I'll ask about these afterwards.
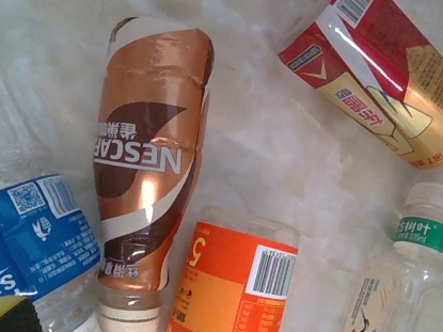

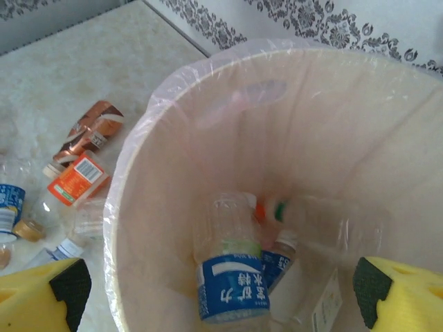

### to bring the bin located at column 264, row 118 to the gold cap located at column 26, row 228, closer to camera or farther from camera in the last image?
farther

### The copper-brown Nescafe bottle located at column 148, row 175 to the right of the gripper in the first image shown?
no

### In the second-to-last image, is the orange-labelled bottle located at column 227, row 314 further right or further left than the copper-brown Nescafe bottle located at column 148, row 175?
right

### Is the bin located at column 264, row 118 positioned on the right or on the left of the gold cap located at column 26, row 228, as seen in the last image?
right

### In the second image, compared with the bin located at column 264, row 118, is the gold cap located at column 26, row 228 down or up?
down

